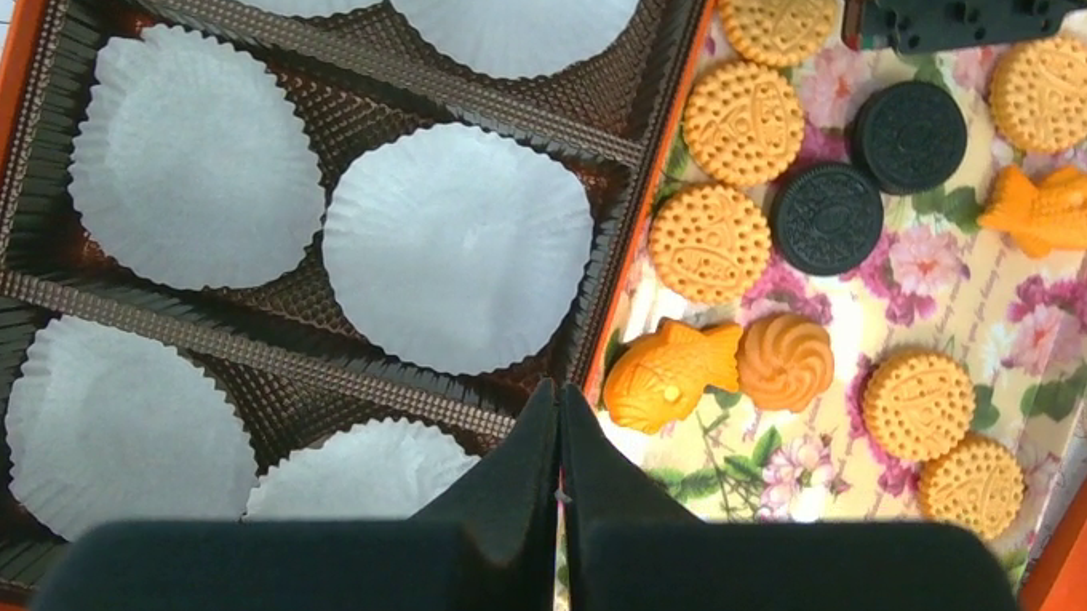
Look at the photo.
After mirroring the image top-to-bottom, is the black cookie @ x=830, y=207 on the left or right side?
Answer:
Right
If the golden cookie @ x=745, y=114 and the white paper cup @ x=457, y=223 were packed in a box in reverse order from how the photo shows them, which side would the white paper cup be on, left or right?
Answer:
Right
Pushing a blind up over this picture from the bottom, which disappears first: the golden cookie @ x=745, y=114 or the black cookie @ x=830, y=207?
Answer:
The black cookie
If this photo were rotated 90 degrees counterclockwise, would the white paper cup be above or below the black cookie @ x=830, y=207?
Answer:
Below
